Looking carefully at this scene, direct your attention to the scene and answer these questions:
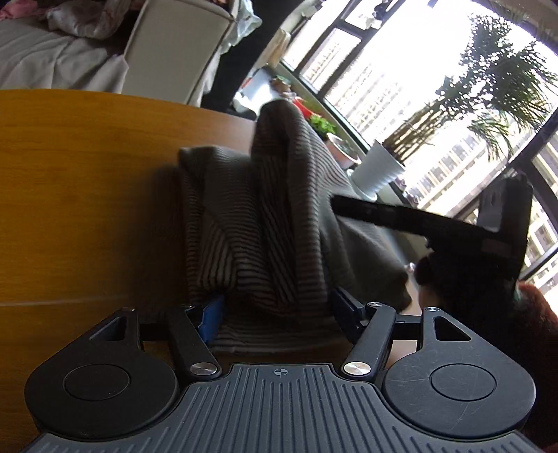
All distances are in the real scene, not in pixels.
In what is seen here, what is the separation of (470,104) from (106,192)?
2.047 metres

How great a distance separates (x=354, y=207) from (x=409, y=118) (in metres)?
1.861

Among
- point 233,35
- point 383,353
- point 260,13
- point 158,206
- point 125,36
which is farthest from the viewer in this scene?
point 260,13

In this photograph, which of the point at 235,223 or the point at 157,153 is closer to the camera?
the point at 235,223

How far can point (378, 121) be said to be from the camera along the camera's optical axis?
223.2 cm

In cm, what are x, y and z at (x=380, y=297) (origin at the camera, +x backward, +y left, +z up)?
(-16.9, -7.1, -4.6)

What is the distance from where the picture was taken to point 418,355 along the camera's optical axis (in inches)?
2.40

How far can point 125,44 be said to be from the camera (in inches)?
18.37

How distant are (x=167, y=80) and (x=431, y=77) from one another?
2.232 meters

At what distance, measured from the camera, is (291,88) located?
291.3 cm

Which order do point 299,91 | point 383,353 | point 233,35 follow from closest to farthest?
1. point 383,353
2. point 233,35
3. point 299,91

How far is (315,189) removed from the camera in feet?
0.584

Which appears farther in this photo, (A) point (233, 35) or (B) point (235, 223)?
(A) point (233, 35)

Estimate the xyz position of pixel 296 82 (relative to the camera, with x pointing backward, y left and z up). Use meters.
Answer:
(-2.883, -0.211, 1.854)

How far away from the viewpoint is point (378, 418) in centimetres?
4.2

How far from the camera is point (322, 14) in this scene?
2641 millimetres

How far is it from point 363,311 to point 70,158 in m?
0.246

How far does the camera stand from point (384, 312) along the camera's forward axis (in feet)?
0.313

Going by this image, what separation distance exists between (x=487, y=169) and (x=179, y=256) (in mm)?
2126

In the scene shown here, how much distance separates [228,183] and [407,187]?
7.058 feet

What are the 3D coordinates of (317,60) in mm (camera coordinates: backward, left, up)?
(-2766, -486, 2141)

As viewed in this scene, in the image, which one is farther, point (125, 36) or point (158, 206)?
point (125, 36)

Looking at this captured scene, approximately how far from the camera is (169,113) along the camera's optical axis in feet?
0.939
